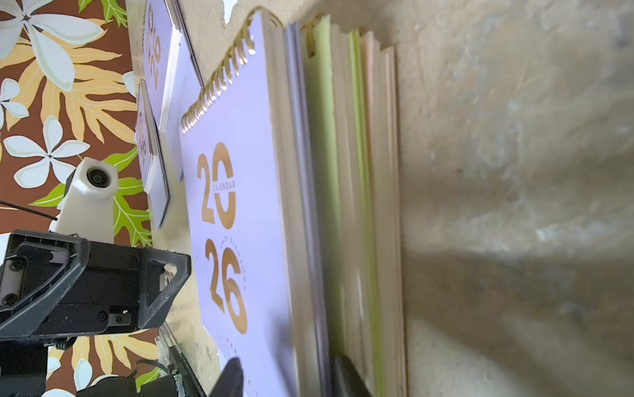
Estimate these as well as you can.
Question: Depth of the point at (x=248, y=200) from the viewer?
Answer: Close to 0.100 metres.

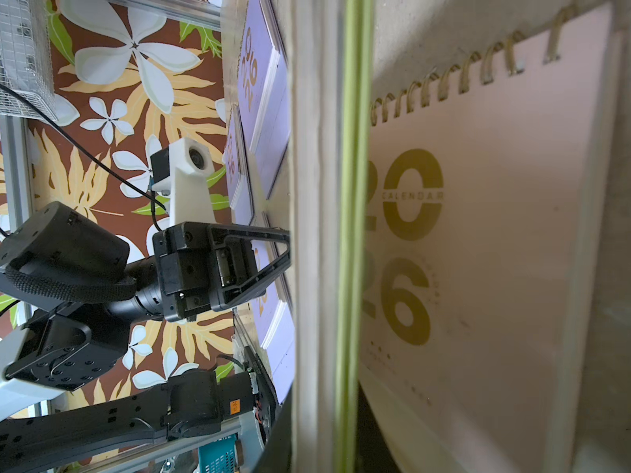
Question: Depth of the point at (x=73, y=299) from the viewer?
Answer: Close to 0.204 metres.

